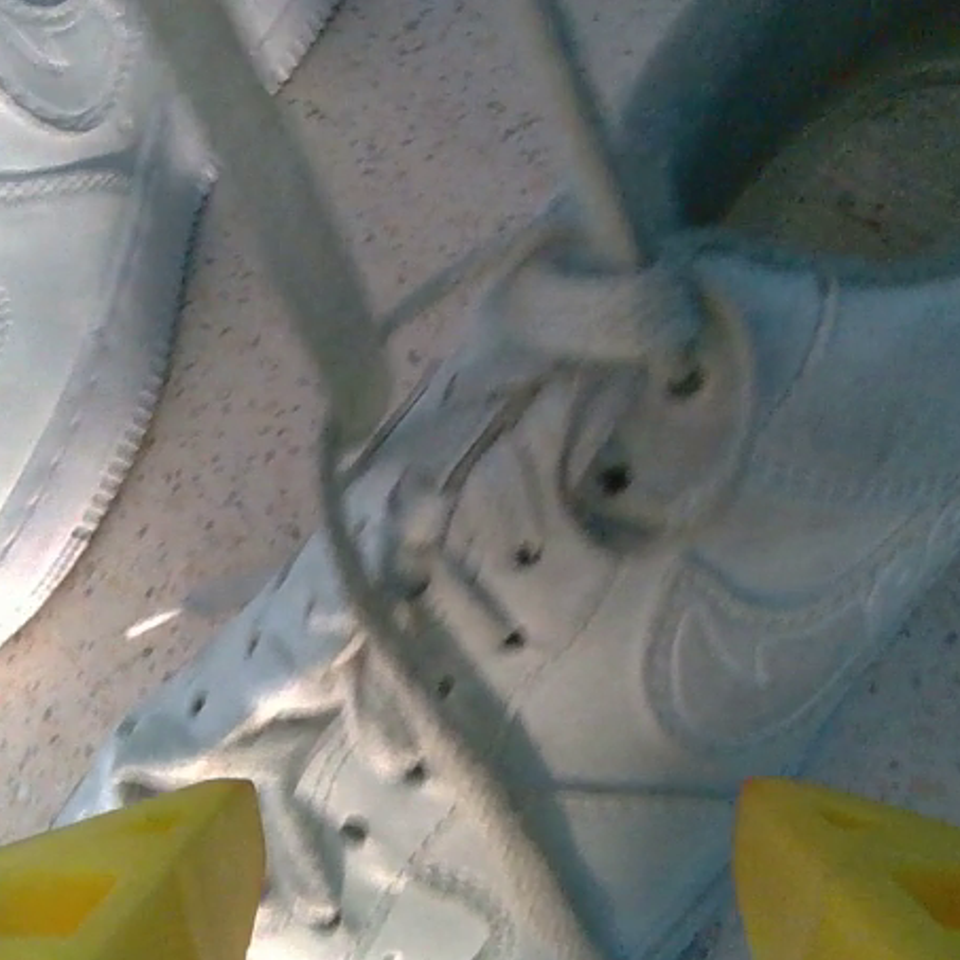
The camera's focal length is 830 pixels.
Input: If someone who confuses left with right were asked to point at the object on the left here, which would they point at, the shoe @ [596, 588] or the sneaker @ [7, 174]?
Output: the shoe
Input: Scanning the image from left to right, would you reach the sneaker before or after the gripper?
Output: before
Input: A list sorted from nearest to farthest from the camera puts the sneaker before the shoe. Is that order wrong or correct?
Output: wrong
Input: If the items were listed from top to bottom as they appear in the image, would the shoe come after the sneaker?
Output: yes
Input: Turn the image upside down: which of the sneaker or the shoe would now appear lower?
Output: the sneaker
